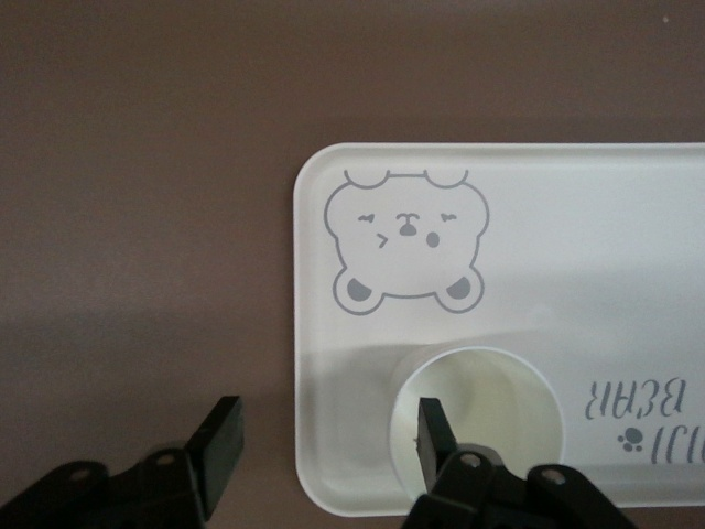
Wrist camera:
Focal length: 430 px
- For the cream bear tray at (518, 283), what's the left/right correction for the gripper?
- right 11 cm
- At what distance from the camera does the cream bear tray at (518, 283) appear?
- about 27 cm
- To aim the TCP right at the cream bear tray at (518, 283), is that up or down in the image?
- up
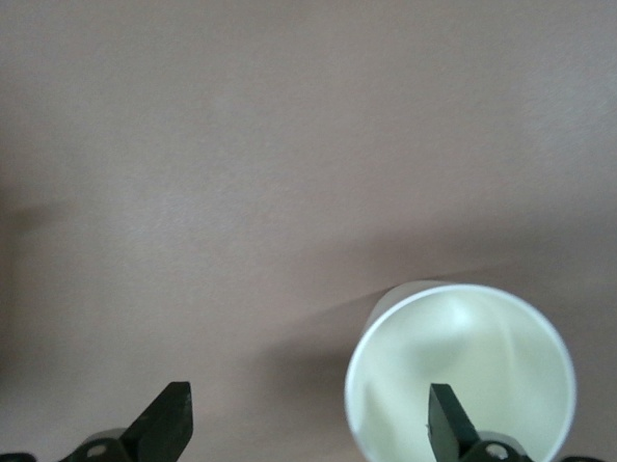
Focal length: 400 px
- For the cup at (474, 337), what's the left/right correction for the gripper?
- right 8 cm
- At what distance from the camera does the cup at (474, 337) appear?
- about 21 cm
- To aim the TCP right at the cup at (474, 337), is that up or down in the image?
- up
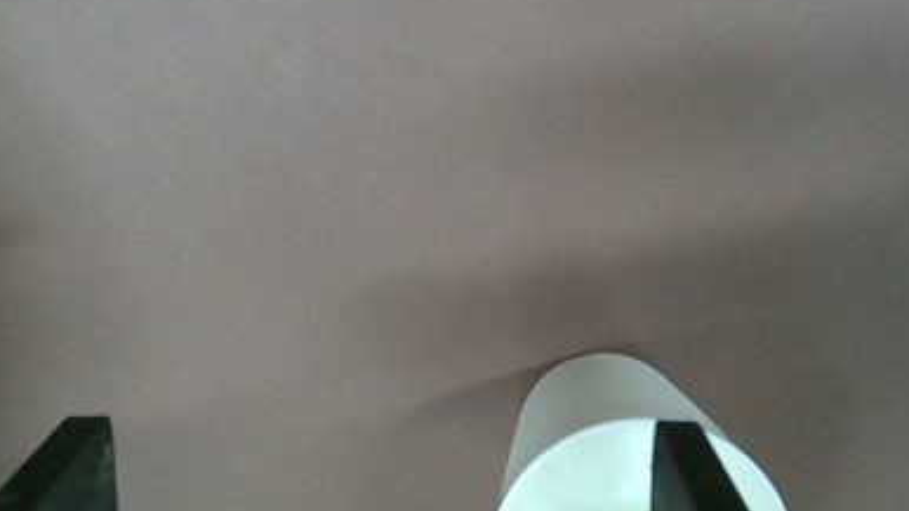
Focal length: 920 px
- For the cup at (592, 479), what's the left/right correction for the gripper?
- right 6 cm
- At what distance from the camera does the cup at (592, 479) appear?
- about 31 cm
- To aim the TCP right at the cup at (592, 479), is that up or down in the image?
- down
